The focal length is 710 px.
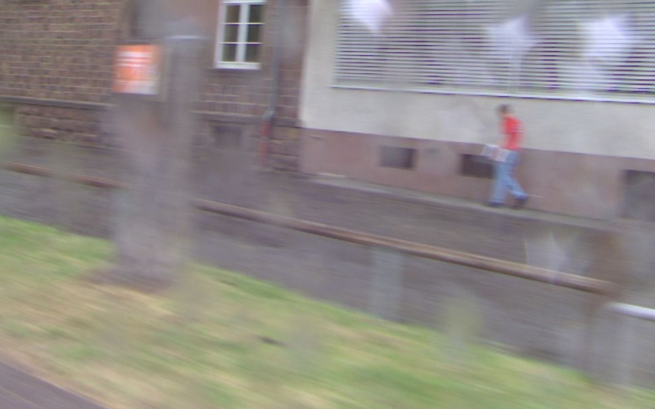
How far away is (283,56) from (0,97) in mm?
9769

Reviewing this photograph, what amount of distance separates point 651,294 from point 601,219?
4917 mm

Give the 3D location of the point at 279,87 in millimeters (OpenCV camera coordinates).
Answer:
(-1024, -2421, 15074)

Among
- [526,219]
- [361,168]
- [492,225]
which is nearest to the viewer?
[492,225]

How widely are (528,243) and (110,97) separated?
40.2 ft

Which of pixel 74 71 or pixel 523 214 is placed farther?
pixel 74 71

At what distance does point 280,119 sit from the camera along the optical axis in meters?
15.0

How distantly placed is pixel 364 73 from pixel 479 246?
617 centimetres

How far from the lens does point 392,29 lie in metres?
13.7

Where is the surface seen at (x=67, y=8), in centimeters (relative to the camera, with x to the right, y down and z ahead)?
(-696, -503, 1859)

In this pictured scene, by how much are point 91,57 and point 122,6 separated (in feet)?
5.27

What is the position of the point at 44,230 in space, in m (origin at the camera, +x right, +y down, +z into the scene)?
(-2.66, 0.23, 6.65)

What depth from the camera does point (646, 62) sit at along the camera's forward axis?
11.4 metres

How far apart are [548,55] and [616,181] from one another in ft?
7.76

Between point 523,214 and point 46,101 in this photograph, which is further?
point 46,101

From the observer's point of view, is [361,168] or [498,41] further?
[361,168]

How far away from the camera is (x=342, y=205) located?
424 inches

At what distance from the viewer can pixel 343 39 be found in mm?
14216

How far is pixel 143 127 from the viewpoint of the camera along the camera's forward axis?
4593 millimetres

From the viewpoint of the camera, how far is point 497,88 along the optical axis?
41.7 ft

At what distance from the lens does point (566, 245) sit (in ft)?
30.3

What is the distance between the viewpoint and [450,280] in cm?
673

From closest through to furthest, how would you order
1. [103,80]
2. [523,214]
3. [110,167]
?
[523,214] < [110,167] < [103,80]
